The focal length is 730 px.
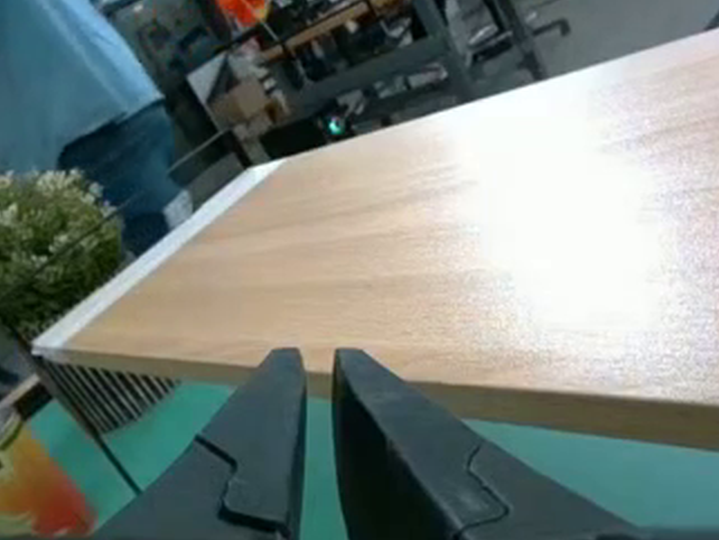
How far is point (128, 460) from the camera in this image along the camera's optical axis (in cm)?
53.3

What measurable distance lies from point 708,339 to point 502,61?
3.879 metres

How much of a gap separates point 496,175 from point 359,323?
0.287ft

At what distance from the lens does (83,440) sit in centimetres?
60.3

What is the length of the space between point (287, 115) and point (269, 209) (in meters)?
3.863

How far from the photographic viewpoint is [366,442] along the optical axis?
8.4cm

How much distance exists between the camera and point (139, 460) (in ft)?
1.719

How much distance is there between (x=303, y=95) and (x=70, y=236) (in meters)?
3.515

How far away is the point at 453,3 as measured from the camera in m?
3.826

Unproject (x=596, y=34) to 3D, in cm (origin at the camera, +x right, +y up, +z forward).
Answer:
(111.4, 112.5, 365.3)

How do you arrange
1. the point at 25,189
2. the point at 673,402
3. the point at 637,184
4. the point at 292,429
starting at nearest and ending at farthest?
the point at 292,429
the point at 673,402
the point at 637,184
the point at 25,189

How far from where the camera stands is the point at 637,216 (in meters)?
0.206

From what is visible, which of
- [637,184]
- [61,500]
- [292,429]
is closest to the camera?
[292,429]

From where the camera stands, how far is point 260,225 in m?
0.367

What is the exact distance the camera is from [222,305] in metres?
0.289

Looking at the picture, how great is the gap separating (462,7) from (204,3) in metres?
1.611

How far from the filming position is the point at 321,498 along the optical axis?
0.398 m

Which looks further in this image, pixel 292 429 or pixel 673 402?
pixel 673 402

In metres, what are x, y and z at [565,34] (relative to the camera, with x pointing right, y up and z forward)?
(1.025, 1.195, 3.863)

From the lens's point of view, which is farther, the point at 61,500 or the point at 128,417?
the point at 128,417

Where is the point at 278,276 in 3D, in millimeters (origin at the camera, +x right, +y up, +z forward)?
(-33, -3, 289)

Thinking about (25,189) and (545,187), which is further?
(25,189)
